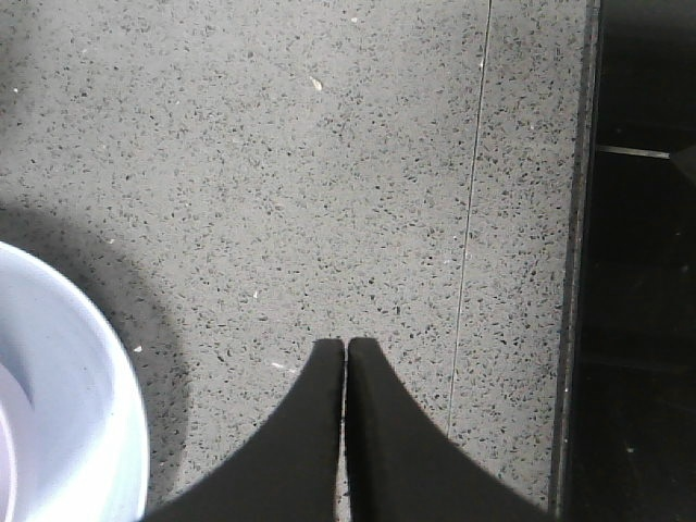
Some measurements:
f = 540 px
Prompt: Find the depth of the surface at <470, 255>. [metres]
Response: I'd say 0.291 m.

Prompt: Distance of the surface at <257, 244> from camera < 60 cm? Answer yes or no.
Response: Yes.

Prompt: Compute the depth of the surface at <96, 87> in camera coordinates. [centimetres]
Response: Maybe 30.1 cm.

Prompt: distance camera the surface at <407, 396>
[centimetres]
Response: Roughly 9.1 cm from the viewpoint.

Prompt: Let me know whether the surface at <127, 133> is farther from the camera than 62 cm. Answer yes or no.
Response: No.

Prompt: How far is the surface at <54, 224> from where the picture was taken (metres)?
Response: The camera is 0.292 m from the surface at <54, 224>.

